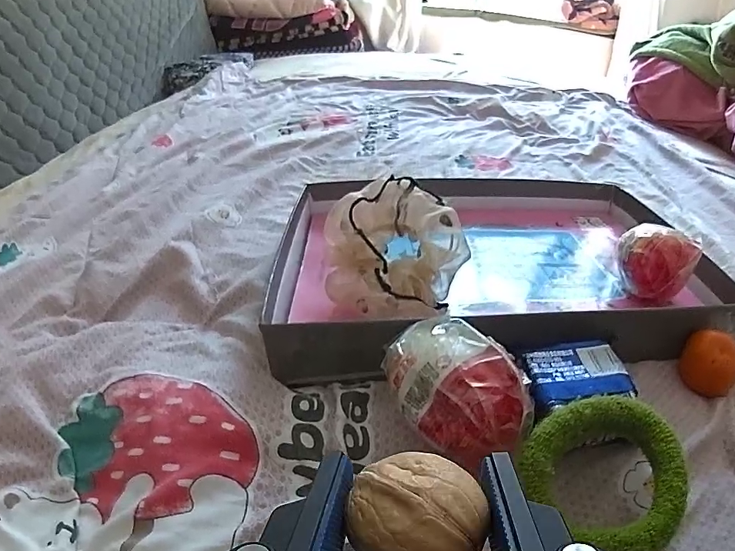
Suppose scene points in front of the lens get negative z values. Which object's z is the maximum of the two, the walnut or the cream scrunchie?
the walnut
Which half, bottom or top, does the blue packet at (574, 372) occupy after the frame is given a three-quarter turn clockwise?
top
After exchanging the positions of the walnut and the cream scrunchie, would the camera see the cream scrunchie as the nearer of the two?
yes
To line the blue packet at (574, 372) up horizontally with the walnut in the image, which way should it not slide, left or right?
right
